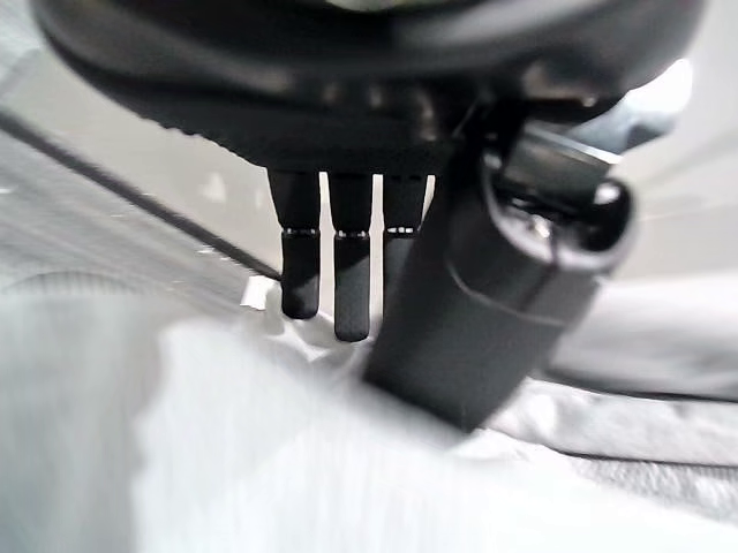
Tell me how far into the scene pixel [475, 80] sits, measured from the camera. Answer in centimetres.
5.1 cm
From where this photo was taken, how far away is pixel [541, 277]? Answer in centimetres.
6.1 cm
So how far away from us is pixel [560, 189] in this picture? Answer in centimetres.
6.1 cm
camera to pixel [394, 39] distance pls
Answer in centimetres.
4.6 cm
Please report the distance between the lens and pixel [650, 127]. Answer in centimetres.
5.9 cm
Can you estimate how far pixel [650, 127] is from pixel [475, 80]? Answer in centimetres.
3.3 cm
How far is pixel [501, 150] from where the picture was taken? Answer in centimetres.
6.0 cm
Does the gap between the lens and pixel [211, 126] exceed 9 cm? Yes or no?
no
